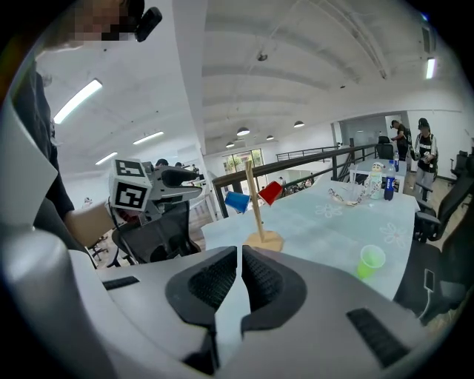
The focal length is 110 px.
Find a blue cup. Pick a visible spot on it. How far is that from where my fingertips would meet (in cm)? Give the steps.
Where the fingertips would meet: pixel (233, 243), depth ≈ 10.7 cm
Blue cup: pixel (238, 200), depth ≈ 37.0 cm
Ahead = object depth - fingertip depth = 37.0 - 10.7 = 26.3 cm
Right of the fingertips ≈ -0.2 cm
Down from the fingertips ≈ -1.9 cm
Total distance = sqrt(ahead^2 + right^2 + down^2) = sqrt(26.3^2 + (-0.2)^2 + (-1.9)^2) = 26.4 cm
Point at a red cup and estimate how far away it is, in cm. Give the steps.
Position in the image: (274, 189)
Opposite edges: (263, 200), (279, 184)
Apparent span = sqrt((279 - 263)^2 + (200 - 184)^2) = 23 px
Real span ≈ 8.0 cm
Depth = focal length * real span / apparent span = 110 * 8.0 / 23 = 38.3 cm
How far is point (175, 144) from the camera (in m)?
4.313
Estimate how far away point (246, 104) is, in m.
3.830
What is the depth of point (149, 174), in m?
0.200
